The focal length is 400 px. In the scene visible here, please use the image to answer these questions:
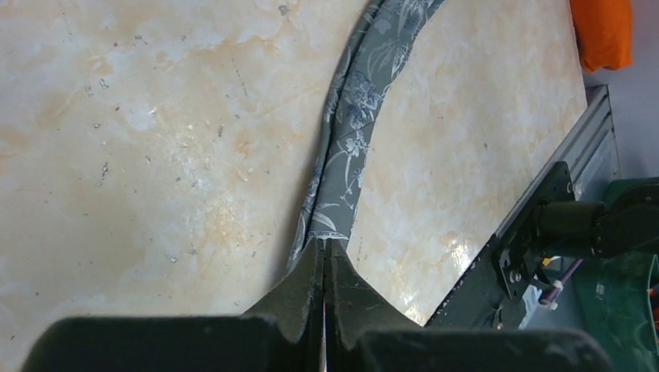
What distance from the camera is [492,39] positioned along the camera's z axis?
1.320 feet

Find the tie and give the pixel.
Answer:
(351, 142)

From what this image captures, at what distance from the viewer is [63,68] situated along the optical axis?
16.9 centimetres

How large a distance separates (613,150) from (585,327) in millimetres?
288

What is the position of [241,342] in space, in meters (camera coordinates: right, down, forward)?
(-0.008, 0.014, 0.034)

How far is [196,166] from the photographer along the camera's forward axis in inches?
8.13

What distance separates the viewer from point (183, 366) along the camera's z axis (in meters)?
0.03

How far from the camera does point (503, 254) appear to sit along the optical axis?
40.0 cm

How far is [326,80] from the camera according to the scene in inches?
10.36

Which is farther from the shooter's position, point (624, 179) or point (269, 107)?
point (624, 179)

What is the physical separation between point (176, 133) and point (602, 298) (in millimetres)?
551

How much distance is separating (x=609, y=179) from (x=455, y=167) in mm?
424

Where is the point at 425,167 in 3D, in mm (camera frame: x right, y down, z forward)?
(80, -16, 333)

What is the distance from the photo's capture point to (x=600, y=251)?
0.39m

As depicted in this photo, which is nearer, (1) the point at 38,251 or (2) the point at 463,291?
(1) the point at 38,251

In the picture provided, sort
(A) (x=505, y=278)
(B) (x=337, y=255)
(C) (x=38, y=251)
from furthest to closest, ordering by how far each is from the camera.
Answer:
(A) (x=505, y=278) → (C) (x=38, y=251) → (B) (x=337, y=255)

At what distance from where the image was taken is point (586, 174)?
0.57 meters

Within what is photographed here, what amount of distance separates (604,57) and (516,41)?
193mm
